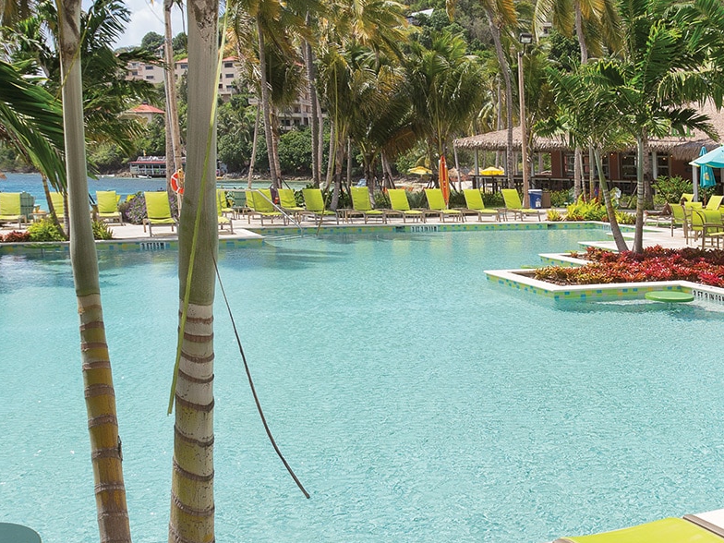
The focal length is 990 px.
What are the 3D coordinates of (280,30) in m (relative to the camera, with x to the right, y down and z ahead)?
(-1.94, -5.88, 24.55)

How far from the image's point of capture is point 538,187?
112ft

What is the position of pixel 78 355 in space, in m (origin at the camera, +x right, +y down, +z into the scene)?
(-2.64, 0.79, 9.86)

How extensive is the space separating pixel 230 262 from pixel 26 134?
1321cm

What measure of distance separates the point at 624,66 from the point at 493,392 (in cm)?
732

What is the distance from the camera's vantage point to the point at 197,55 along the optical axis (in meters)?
2.37

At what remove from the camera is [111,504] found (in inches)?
111

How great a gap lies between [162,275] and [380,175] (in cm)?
3207

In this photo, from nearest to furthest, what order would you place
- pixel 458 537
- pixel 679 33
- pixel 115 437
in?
pixel 115 437 < pixel 458 537 < pixel 679 33

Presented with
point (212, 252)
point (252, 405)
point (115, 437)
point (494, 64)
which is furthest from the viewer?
point (494, 64)

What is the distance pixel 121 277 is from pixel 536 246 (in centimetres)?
821

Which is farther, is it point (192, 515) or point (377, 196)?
point (377, 196)

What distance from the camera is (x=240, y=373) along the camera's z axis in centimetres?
918

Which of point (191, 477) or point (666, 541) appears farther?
point (666, 541)

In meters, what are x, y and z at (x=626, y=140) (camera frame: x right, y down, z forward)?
(3.99, -1.97, 14.57)

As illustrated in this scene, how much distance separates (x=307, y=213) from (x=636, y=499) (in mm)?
20141

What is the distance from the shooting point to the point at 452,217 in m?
25.4

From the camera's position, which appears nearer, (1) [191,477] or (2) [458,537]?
(1) [191,477]

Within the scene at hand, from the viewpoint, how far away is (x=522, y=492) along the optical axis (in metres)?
5.65

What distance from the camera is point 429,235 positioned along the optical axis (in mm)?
22498

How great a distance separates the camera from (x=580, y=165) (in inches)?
1084

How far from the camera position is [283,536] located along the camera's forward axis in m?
5.23

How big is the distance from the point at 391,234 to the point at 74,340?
41.3ft
